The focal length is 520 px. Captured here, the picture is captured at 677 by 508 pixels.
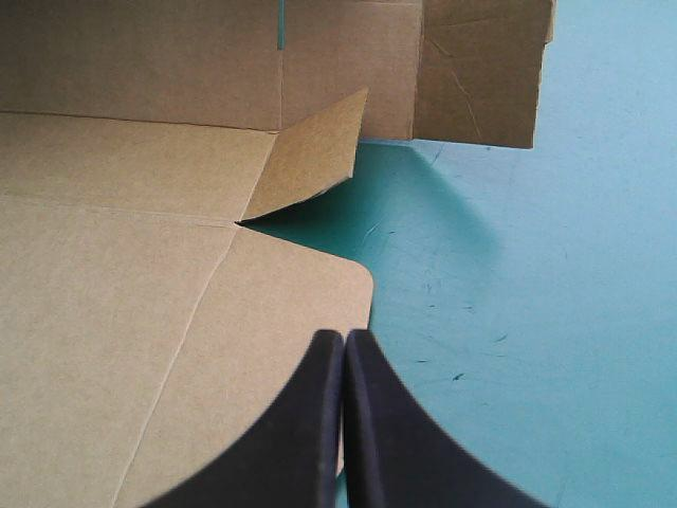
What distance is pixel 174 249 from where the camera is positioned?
0.32 metres

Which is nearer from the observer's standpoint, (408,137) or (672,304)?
(672,304)

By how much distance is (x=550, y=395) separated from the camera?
25.1 centimetres

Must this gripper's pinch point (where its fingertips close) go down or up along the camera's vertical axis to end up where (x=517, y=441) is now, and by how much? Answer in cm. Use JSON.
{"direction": "down", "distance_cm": 6.4}

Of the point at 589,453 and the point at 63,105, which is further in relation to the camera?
the point at 63,105

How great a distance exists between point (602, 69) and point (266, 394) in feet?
1.24

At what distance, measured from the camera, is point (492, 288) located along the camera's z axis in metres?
0.29

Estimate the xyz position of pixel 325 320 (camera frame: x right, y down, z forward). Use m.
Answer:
(-0.006, 0.049, 0.282)

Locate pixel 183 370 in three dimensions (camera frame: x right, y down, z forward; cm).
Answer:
(-7.8, 7.2, 26.6)

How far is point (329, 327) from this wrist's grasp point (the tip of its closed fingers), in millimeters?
157

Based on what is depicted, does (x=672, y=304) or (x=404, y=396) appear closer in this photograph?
(x=404, y=396)

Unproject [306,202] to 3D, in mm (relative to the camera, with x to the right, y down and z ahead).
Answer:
(-21, -18, 347)

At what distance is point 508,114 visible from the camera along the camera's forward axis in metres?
0.34

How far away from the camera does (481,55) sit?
13.11 inches

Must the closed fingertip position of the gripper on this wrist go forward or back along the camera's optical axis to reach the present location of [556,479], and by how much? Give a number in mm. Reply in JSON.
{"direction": "forward", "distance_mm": 103}

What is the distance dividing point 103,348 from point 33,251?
3.69 inches

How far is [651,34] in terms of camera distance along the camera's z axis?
18.49 inches

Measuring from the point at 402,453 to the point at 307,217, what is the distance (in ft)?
0.89

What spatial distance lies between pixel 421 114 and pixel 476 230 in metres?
0.10

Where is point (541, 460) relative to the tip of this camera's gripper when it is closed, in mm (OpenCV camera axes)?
(88, 69, 109)

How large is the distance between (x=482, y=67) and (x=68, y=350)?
292mm

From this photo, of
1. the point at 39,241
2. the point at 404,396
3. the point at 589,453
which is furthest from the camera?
the point at 39,241

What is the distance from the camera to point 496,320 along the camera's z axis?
0.920ft

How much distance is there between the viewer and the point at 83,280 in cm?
30.5

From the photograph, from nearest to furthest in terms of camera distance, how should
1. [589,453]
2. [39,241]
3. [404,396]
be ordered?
[404,396]
[589,453]
[39,241]

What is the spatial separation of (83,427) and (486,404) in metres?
0.19

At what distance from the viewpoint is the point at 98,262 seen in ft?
1.03
